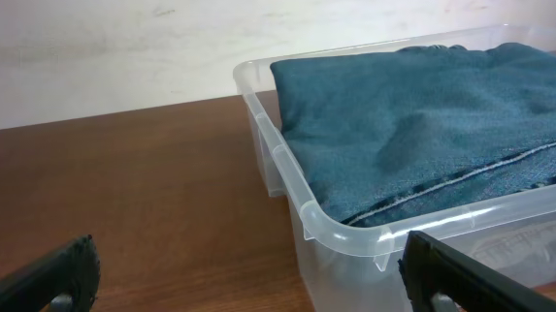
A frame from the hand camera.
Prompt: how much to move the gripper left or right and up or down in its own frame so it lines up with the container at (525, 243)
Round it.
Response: 17 cm to the right, 8 cm down.

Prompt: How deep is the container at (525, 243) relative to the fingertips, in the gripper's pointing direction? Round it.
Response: Approx. 8 cm.

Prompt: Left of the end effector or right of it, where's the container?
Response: Right.

